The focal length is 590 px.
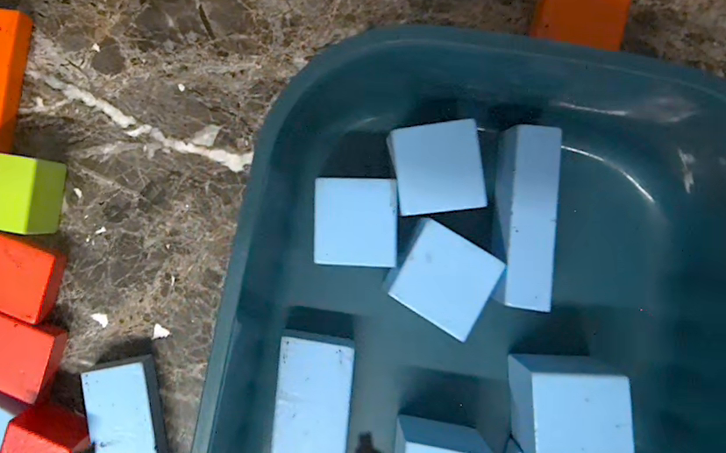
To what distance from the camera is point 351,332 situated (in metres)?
0.257

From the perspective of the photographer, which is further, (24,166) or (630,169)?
(630,169)

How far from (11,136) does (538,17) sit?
234mm

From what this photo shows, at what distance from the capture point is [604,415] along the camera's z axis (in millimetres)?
233

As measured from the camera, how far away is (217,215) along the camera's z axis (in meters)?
0.255

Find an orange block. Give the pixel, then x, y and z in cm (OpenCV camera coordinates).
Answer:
(584, 0), at (8.2, -8.3, 24.7)

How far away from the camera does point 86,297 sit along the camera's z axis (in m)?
0.252

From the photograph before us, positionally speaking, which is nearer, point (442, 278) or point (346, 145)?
point (442, 278)

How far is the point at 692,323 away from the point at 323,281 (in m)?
0.129

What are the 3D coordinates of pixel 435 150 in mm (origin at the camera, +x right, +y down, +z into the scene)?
(24, -27, 227)

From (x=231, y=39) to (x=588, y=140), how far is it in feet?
0.489

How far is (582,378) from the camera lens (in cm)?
23.3

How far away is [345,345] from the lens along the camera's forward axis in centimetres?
24.2

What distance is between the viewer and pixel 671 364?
0.834 feet

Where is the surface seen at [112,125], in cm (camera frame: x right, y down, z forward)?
(-11.5, -4.2, 25.1)

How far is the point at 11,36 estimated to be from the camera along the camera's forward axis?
0.766ft

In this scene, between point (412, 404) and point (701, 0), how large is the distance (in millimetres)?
188
